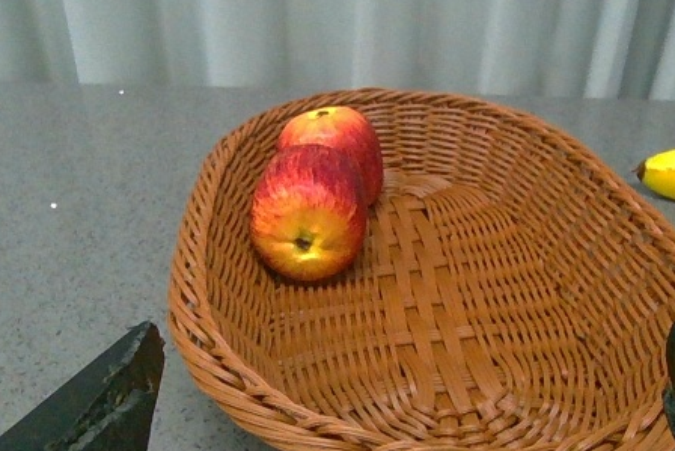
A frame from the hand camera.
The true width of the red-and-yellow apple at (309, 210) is sixty-one millimetres.
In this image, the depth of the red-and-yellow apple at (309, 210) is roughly three hundred thirteen millimetres.
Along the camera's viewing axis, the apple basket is two hundred eighty-one millimetres out.
